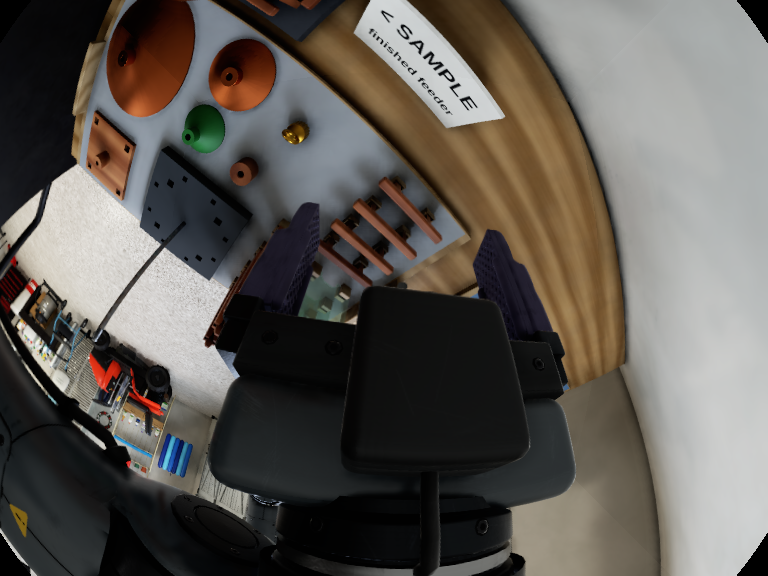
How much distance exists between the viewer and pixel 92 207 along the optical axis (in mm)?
1185

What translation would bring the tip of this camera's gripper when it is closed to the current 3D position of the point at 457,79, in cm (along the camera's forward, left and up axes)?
(3.5, -5.6, 15.6)

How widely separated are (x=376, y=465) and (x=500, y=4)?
1.264 ft

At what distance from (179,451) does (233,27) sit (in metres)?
5.783

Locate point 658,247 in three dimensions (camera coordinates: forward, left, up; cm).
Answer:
(21.6, -34.2, 5.0)

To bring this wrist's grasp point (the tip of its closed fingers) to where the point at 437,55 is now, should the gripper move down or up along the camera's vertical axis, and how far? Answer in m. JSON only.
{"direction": "up", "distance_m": 0.172}

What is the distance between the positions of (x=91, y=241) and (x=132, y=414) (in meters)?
3.737

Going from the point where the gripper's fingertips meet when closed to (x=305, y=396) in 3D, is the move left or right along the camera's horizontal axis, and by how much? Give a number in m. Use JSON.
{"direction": "left", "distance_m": 0.028}

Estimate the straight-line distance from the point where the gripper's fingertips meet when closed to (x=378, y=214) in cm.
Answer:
22.1

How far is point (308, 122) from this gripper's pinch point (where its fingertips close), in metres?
0.229

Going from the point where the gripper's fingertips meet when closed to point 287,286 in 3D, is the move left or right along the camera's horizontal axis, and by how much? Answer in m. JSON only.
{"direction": "left", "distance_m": 0.046}

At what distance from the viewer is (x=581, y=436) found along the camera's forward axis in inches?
31.96

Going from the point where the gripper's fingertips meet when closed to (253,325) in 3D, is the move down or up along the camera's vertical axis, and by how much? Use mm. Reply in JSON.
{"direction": "down", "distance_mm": 41}

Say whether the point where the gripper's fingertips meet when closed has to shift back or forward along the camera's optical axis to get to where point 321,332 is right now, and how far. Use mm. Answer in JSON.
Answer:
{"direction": "back", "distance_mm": 83}

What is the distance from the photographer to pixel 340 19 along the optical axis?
195mm

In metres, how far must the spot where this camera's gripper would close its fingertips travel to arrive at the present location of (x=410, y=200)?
0.211

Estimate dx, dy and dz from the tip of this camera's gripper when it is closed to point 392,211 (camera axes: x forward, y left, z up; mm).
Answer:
(205, -1, 72)

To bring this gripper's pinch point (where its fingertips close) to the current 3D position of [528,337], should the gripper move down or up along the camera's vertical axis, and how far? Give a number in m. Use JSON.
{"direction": "down", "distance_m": 0.050}

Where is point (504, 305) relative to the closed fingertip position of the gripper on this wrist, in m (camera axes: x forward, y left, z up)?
(-0.038, -0.045, -0.039)

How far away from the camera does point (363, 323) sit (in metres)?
0.050
